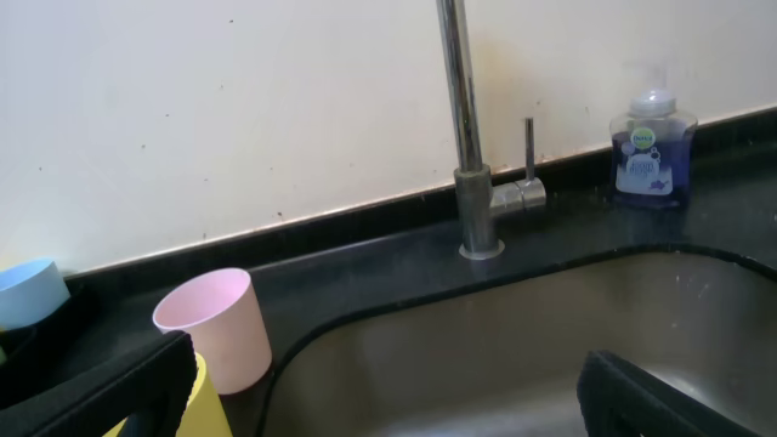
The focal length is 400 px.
<question>If the gripper ignored the item closer to the image's top edge, which of the soap bottle at (651, 132) or the faucet at (487, 202) would it pick?</question>
<answer>The faucet.</answer>
<question>If the faucet at (487, 202) and the soap bottle at (651, 132) swapped places, would the faucet at (487, 202) end up farther right in the picture?</question>
<answer>Yes.</answer>
<question>To push the faucet at (487, 202) away from the soap bottle at (651, 132), should I put my hand on the left or right side of the faucet at (487, 202), as seen from the camera?</question>
<answer>Right.</answer>
